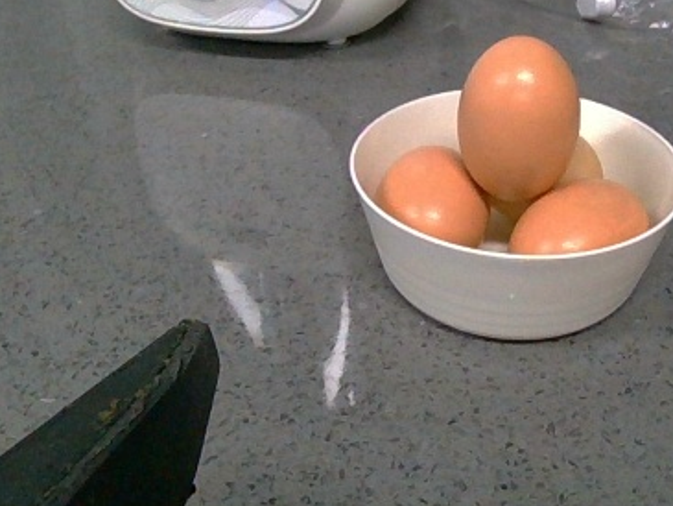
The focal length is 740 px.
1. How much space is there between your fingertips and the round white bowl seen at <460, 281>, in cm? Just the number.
13.3
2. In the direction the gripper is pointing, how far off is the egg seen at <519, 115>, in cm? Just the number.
14.4
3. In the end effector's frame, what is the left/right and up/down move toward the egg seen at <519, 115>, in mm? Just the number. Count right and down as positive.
[+17, +34]
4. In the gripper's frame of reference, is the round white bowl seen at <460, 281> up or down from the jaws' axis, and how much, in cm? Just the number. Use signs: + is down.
+7.5
